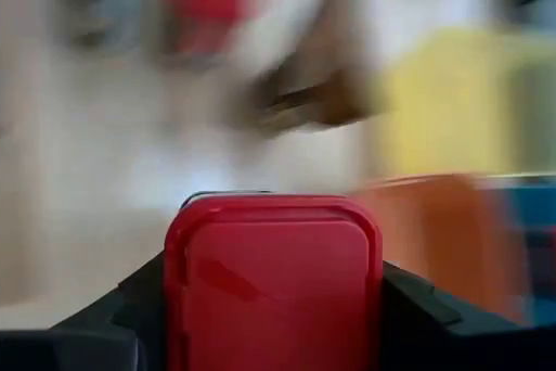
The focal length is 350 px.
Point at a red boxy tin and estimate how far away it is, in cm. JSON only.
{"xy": [273, 276], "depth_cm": 7.0}
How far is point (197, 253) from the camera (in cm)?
6.8
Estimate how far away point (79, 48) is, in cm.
26.3
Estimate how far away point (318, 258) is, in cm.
7.1
